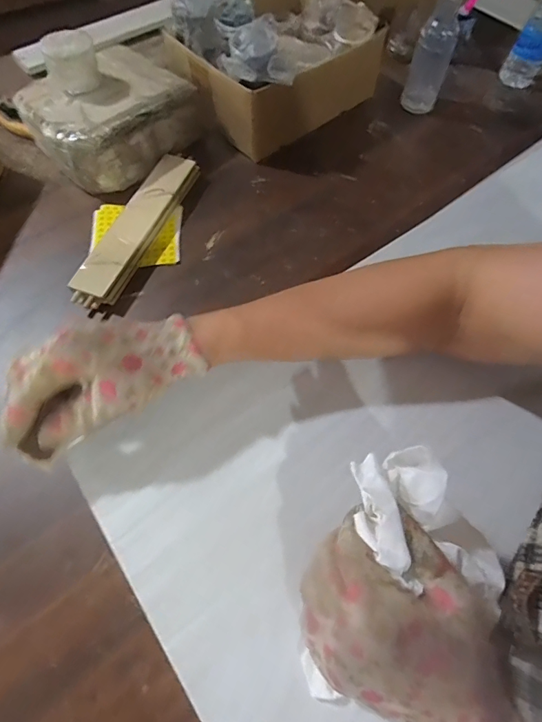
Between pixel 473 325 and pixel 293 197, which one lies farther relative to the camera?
pixel 293 197

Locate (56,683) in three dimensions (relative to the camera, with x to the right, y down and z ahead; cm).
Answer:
(-19.0, 28.3, 38.4)

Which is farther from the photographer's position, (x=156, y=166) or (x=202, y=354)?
(x=156, y=166)

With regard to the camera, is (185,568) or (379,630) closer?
(379,630)

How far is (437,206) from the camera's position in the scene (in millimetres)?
668

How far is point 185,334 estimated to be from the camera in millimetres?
286

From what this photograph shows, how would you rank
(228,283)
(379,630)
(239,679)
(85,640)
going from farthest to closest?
(228,283)
(85,640)
(239,679)
(379,630)

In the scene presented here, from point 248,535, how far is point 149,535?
0.070 meters

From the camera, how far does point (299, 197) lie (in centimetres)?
65.4

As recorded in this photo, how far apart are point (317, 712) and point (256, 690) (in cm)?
3.8

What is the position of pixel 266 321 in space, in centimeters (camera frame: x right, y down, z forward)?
(-0.3, -2.9, 29.5)

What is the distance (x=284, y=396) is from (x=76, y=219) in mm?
485

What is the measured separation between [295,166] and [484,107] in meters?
0.391

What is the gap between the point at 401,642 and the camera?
209 mm

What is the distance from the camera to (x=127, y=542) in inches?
11.75

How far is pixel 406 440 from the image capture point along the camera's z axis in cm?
33.3

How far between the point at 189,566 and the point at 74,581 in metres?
0.188

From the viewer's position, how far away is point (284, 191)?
2.156 feet

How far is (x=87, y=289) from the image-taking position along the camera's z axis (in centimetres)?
53.9

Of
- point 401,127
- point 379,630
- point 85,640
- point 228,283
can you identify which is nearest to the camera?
point 379,630

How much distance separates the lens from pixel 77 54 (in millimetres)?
557

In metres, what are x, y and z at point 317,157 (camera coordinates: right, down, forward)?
(0.078, -0.346, 0.684)

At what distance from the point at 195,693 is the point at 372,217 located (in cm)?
60.8
